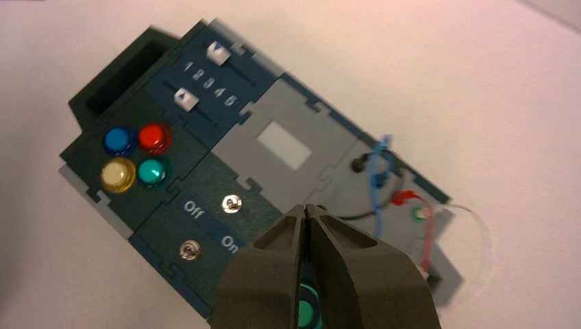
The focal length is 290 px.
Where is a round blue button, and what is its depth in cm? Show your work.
Location: (118, 138)
Edge pixels: (104, 139), (129, 139)
Size in the image = 129 − 104 = 25 px
Actual size ≈ 2.3 cm
Depth = focal length × actual size / size in the image = 290 × 2.3 / 25 = 26.7 cm
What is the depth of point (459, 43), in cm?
37.5
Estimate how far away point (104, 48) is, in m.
0.406
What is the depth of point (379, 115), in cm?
35.8
